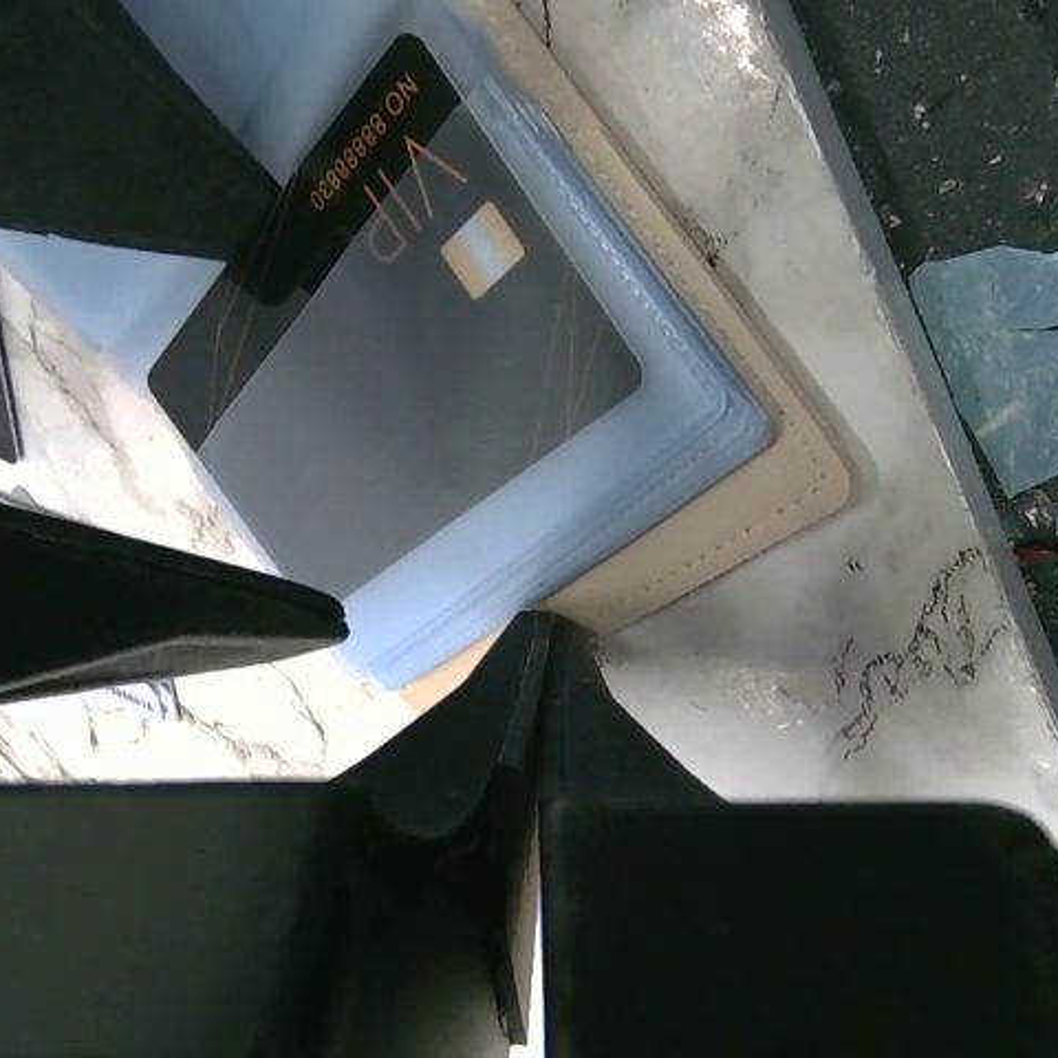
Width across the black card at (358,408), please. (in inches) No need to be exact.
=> 2 in
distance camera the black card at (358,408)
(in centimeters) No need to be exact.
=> 14 cm
